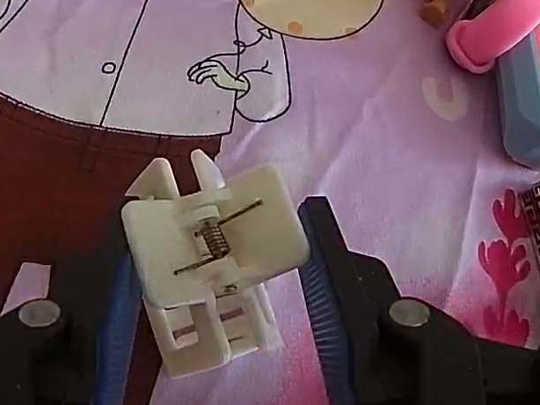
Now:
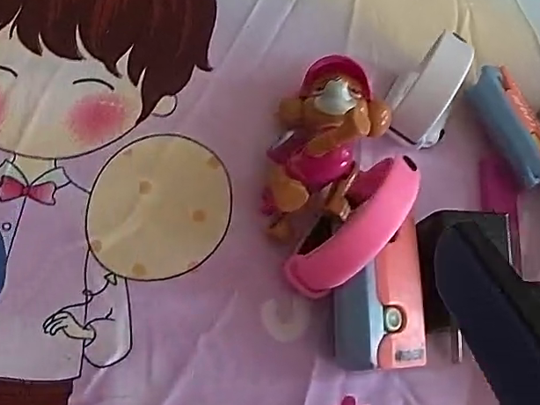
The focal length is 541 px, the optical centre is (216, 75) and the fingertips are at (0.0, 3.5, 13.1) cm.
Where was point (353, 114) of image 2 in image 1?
out of view
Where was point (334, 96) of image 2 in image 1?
out of view
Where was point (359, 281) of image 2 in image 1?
[525, 52]
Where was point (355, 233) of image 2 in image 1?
[518, 3]
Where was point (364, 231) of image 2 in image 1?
[527, 2]
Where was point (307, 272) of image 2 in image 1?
[471, 41]
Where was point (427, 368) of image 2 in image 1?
out of view
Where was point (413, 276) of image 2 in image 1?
out of view
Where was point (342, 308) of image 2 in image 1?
[511, 78]
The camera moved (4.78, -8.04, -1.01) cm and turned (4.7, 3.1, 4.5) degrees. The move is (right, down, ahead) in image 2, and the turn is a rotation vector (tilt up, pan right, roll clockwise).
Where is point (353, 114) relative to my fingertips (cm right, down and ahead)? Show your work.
In image 1: out of view, so can't triangulate
Estimated depth ≈ 22.1 cm
Right of the camera ≈ 5.8 cm
Down from the camera ≈ 1.6 cm
Offset = (right, down, depth) - fingertips = (5.8, 1.6, 22.1) - (0.0, 3.5, 13.1) = (5.8, -1.9, 9.0) cm
If I closed now, would that point be between the fingertips? no
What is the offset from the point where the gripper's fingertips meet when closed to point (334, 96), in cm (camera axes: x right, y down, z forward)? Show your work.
In image 1: out of view, so can't triangulate
Estimated depth ≈ 22.3 cm
Right of the camera = (x - centre x) × depth / focal length = (334 - 216) × 22.3 / 541 = 4.9 cm
Down from the camera = (y - centre y) × depth / focal length = (96 - 75) × 22.3 / 541 = 0.9 cm
Offset = (right, down, depth) - fingertips = (4.9, 0.9, 22.3) - (0.0, 3.5, 13.1) = (4.9, -2.6, 9.2) cm
If I closed now, would that point be between the fingertips? no
